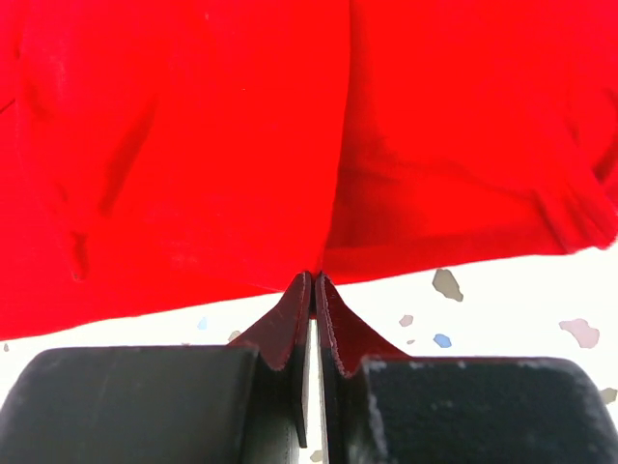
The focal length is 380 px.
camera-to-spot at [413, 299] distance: 19.1 cm
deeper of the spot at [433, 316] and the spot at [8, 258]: the spot at [8, 258]
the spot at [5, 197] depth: 23.5 cm
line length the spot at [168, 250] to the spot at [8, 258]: 12.8 cm
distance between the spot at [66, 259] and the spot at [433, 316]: 21.6 cm
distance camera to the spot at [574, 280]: 16.7 cm
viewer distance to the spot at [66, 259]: 22.9 cm
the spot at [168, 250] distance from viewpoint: 20.5 cm
